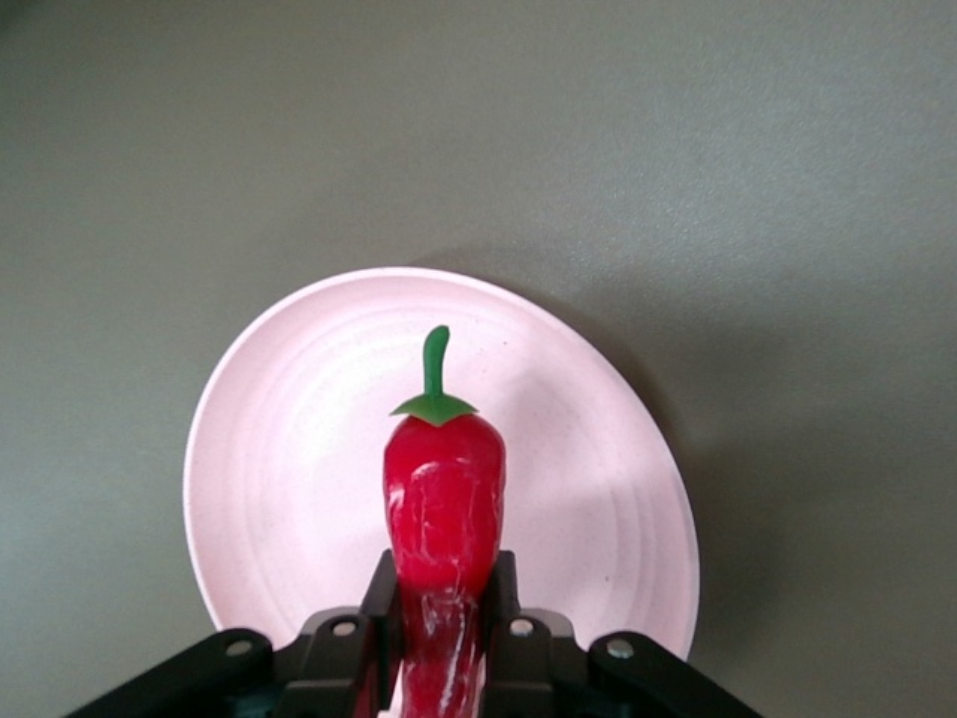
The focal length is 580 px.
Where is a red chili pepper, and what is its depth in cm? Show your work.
Location: (443, 486)
Opposite edges: (388, 522), (501, 522)
Size in pixels = 501 - 388 = 113 px
True size ≈ 2.6 cm
Distance = focal length * true size / size in pixels = 580 * 2.6 / 113 = 13.3 cm
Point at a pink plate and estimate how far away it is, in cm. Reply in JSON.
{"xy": [293, 425], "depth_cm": 23.3}
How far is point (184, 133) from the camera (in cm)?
24.3
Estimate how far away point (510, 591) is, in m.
0.137
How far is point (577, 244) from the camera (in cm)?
19.9
